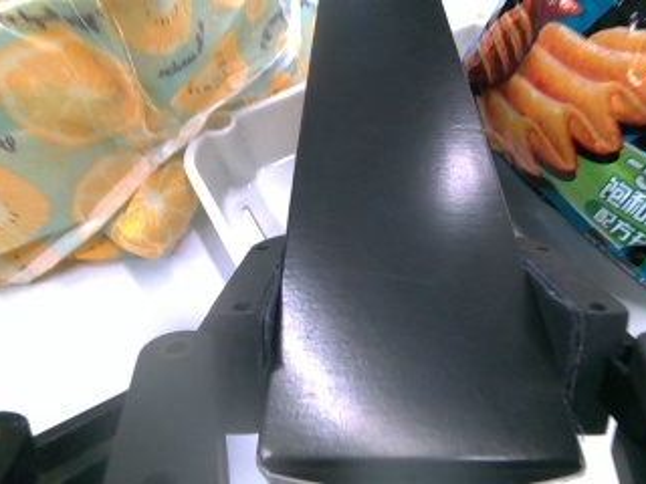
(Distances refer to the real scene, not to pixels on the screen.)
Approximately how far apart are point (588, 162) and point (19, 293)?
25.1 cm

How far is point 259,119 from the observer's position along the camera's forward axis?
0.22m

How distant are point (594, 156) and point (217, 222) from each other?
0.14 m

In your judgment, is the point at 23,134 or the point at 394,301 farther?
the point at 23,134

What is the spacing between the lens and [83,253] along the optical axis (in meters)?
0.21

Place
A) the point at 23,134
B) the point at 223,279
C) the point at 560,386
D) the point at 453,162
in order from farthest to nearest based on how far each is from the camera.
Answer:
the point at 223,279
the point at 23,134
the point at 453,162
the point at 560,386

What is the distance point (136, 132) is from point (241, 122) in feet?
0.15

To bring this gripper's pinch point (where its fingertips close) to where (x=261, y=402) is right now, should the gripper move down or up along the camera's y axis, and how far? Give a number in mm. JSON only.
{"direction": "down", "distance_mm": 20}

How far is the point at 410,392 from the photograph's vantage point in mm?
71

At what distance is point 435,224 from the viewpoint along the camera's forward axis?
9.3 centimetres

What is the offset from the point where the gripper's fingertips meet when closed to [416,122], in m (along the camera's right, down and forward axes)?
(0.010, -0.042, 0.017)

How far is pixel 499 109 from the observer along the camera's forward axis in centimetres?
18.0

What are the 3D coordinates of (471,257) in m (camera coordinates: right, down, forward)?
(0.030, 0.003, 0.087)

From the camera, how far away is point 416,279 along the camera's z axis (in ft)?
0.28

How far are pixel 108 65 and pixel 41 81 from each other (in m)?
0.02

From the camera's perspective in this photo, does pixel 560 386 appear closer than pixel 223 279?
Yes

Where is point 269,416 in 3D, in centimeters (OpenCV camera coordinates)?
(-0.8, 2.8, 7.0)

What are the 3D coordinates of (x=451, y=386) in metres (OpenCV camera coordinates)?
(0.021, 0.024, 0.071)

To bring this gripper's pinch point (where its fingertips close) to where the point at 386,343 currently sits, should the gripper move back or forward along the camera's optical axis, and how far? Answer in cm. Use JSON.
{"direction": "back", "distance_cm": 3.5}

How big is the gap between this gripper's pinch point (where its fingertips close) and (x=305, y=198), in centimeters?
2.9

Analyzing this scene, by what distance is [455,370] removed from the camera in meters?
0.07

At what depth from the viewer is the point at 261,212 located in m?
0.22

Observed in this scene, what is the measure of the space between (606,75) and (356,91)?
0.278 ft

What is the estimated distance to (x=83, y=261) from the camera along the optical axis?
0.22 metres

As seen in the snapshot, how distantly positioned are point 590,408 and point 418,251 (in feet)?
0.13

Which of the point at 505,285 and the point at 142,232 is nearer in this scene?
the point at 505,285

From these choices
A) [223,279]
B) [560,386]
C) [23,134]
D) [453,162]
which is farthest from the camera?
[223,279]
